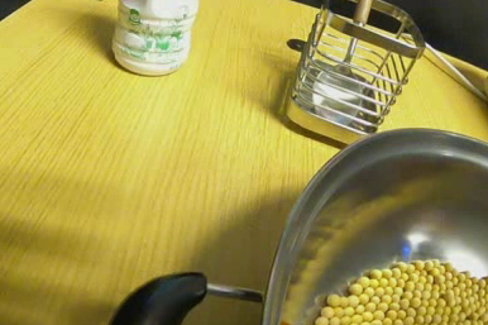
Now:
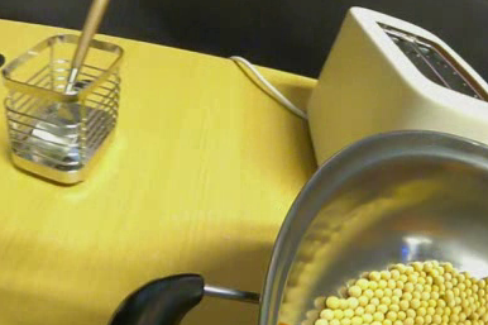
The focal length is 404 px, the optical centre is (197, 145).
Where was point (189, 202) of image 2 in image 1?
hidden
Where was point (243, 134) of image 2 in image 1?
[454, 112]
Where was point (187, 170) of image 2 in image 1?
hidden
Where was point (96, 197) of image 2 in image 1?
hidden
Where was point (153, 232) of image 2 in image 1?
hidden
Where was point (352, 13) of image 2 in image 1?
out of view
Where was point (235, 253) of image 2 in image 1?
out of view
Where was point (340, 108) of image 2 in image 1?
out of view
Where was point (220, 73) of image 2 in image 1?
hidden
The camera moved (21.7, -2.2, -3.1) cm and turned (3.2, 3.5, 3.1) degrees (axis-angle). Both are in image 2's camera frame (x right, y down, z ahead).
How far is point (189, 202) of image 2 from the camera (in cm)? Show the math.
In image 1: hidden, so can't triangulate
Depth ~ 35.0 cm
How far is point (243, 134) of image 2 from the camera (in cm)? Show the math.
In image 1: (454, 112)
Lens distortion: too large to triangulate
Depth ~ 44.8 cm
